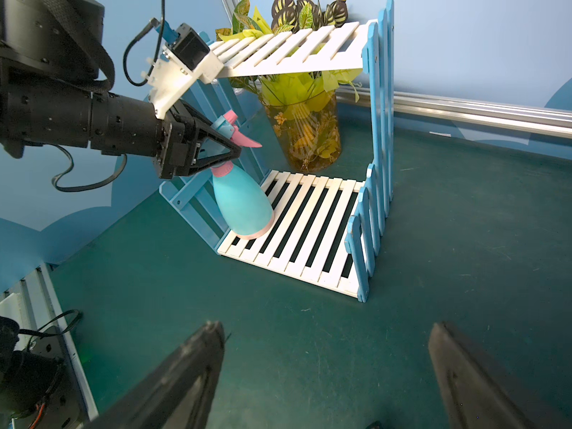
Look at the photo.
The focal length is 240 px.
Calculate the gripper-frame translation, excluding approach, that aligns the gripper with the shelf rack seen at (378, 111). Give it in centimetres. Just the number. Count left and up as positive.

[-6.1, 5.8]

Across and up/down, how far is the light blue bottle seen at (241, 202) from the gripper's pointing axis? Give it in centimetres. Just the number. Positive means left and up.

[13.8, -8.8]

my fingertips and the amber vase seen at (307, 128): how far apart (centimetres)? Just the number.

43.9

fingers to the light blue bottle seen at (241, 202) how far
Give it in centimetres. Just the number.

34.6

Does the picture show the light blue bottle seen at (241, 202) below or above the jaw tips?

above

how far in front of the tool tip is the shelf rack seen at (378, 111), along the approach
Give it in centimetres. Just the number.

21.8

